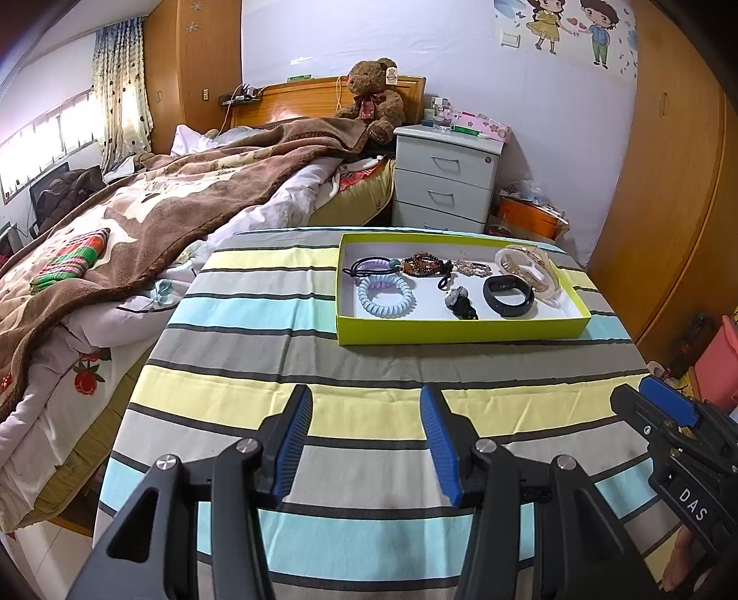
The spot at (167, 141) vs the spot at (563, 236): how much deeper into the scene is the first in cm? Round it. Something like 32 centimeters.
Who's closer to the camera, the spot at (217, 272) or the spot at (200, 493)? The spot at (200, 493) is in front.
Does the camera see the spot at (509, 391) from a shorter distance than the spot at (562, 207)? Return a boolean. True
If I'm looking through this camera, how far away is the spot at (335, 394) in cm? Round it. The depth is 21 centimeters.
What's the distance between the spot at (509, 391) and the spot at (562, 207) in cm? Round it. About 138 centimeters.
